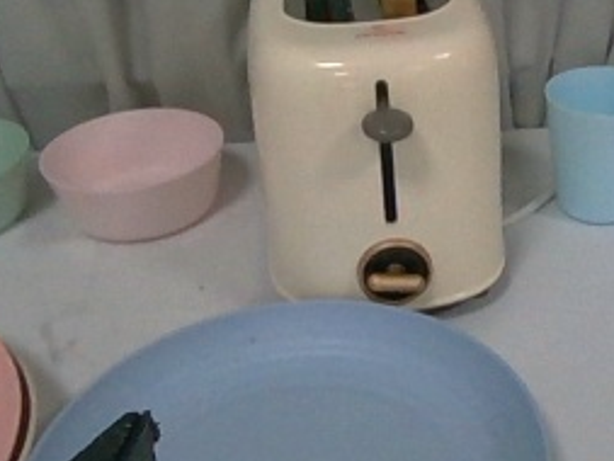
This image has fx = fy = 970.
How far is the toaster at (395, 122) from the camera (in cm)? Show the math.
Actual size ≈ 12.6 cm
Edges: (255, 127), (497, 120)
Apparent size = √((497 - 255)² + (127 - 120)²) = 242 px
Depth = focal length · actual size / apparent size = 970 · 12.6 / 242 = 50.5 cm
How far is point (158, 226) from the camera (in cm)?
62.5
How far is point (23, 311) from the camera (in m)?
0.57
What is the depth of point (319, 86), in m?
0.47
